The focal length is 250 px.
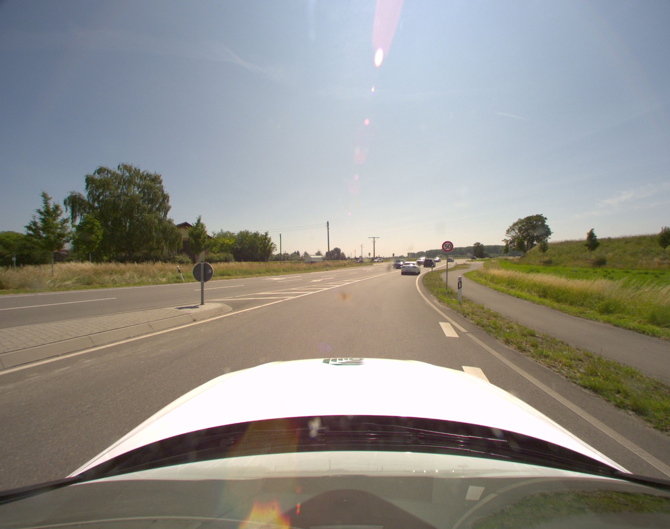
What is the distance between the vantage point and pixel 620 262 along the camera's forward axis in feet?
132

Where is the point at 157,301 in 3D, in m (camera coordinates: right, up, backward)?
(-6.41, -1.35, -8.82)

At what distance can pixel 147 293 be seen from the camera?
1113 centimetres

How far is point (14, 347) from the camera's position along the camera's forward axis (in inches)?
151

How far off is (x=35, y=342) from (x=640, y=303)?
1505 centimetres

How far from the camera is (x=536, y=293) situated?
1322cm

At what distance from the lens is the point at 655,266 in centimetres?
3492

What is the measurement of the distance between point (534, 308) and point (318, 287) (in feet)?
32.4

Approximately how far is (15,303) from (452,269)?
4586cm

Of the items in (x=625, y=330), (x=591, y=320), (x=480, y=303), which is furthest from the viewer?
(x=480, y=303)

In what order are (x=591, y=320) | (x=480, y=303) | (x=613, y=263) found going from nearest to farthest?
(x=591, y=320)
(x=480, y=303)
(x=613, y=263)

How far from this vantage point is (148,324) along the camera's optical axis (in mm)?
5447

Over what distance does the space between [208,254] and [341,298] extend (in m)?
49.5

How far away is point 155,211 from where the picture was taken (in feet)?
124

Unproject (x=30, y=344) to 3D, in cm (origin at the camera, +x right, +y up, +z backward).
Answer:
(-493, -128, -400)

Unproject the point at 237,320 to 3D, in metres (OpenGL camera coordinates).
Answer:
(-2.63, -1.47, -6.49)

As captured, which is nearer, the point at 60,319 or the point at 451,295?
the point at 60,319

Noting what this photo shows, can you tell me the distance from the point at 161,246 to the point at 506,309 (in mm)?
47550

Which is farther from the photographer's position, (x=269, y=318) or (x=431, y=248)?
(x=431, y=248)

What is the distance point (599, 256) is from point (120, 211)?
8066cm

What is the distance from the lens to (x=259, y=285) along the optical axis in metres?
15.0

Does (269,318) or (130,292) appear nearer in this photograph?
(269,318)

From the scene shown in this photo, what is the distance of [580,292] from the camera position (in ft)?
35.0
